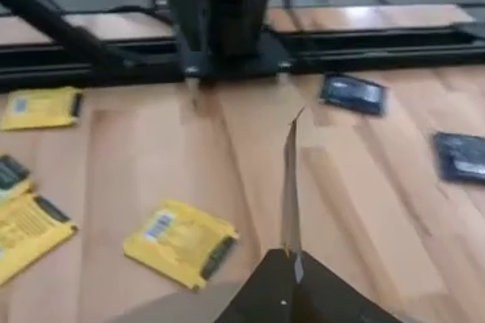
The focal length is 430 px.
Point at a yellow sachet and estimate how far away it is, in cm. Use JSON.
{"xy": [181, 244], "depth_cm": 33.3}
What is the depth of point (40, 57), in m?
0.485
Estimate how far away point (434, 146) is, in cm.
44.4
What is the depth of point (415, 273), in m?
0.335
